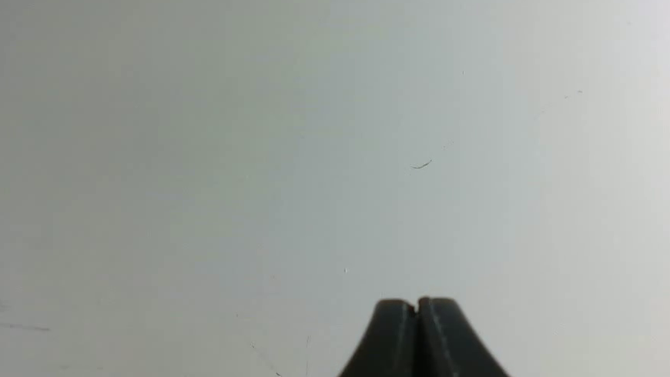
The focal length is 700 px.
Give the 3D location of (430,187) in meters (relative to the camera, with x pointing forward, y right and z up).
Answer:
(0.367, 0.050, 0.001)

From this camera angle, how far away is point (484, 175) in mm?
368

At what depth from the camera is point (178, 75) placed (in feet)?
1.208

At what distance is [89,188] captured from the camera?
0.364 meters

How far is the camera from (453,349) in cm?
9.4

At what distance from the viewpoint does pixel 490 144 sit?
36.9 cm

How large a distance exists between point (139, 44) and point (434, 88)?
15.5 cm

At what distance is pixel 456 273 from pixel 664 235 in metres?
0.118

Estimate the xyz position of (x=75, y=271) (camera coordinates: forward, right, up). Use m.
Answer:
(0.362, -0.128, -0.041)

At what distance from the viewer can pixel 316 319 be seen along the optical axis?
36.0 cm

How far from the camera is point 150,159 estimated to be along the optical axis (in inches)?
14.35

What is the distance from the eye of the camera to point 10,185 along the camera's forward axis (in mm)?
364

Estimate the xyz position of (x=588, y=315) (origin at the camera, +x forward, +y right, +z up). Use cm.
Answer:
(36.1, 13.4, -6.7)

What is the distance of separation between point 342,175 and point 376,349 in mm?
273

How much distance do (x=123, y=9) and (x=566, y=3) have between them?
23.5cm

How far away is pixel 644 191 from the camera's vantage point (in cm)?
36.9

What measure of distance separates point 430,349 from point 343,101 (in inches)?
11.06

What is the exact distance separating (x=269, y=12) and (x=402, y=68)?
76mm
